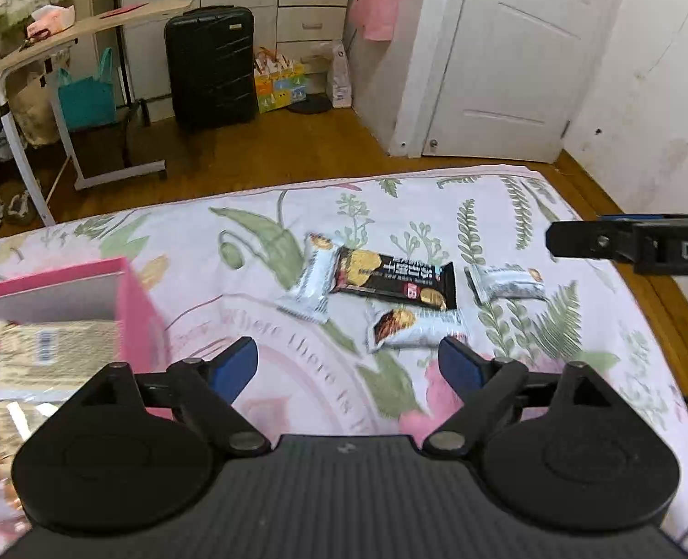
Q: Could you estimate how much farther the black snack pack near 393,279 is from the camera than the beige snack bag near 56,350? In millimetres, please.
A: 155 millimeters
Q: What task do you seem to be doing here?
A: Sorting packaged snacks, perhaps into a box
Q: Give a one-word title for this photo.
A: Snacks
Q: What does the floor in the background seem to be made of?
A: The floor seems to be made of brown wood or a wood-look material.
